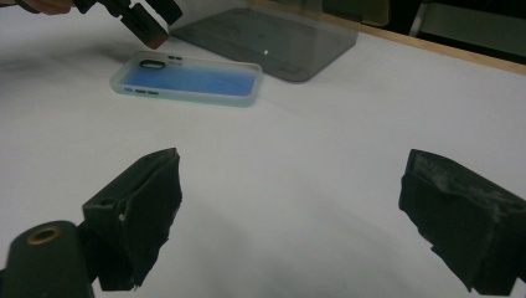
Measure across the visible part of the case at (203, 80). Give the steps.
Actual span ≈ 15.9 cm
Edges: (118, 70), (260, 87)
Apparent span = √((260 − 118)² + (87 − 70)²) = 143 px
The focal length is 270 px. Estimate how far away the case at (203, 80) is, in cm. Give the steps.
Depth = focal length × actual span ÷ apparent span = 270 × 15.9 ÷ 143 = 30.0 cm
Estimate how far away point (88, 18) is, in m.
0.42
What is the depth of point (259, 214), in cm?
17.4
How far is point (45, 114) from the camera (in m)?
0.24
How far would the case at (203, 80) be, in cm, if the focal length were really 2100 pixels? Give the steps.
Depth = focal length × actual span ÷ apparent span = 2100 × 15.9 ÷ 143 = 233.5 cm
